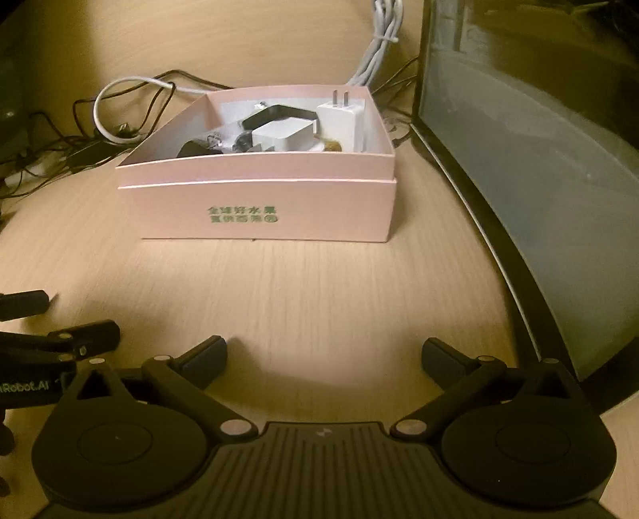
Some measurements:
Which has the lower depth value, the surface at (362, 100) or the surface at (362, 205)?
surface at (362, 205)
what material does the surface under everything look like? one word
Wood
Estimate the depth separation of the pink open box at (260, 208) relative to the point at (539, 168). In cm, please. Just the number.
5.4
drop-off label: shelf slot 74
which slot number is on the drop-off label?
Slot 74
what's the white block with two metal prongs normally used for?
Charging devices from a wall outlet
Is the surface at (445, 117) set back farther from the camera than the surface at (349, 227)? Write 1 for yes and 0 for no.
1
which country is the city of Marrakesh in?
Morocco
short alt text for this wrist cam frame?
Pink box of chargers on a desk
